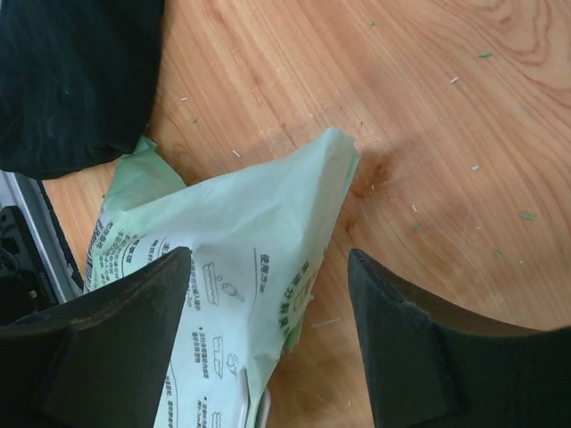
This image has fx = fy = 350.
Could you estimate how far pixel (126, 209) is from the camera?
Around 19.6 cm.
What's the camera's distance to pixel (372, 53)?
Around 19.8 cm.
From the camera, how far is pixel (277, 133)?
Around 22.8 cm.
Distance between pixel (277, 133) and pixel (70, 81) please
Around 15.4 cm.
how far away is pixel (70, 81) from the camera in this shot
Around 24.5 cm.
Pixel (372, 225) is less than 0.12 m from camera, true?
No.
